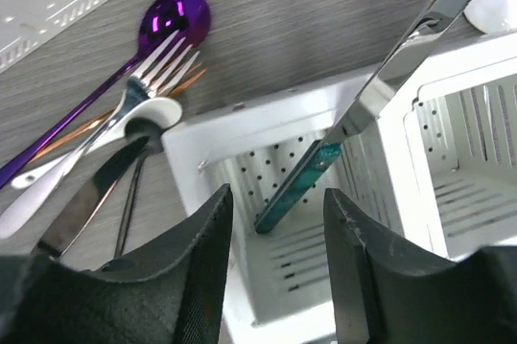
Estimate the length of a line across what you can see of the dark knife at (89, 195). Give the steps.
True size ≈ 1.8 cm
Opposite edges: (80, 187), (100, 204)
Apparent size = √((100 - 80)² + (204 - 187)²) = 26 px
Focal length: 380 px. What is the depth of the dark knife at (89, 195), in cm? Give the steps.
Depth = focal length · true size / apparent size = 380 · 1.8 / 26 = 26.3 cm
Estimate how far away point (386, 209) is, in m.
0.181
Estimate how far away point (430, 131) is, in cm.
27.1
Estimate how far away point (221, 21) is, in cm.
26.5
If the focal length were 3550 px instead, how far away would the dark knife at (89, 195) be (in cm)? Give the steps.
Depth = focal length · true size / apparent size = 3550 · 1.8 / 26 = 245.8 cm
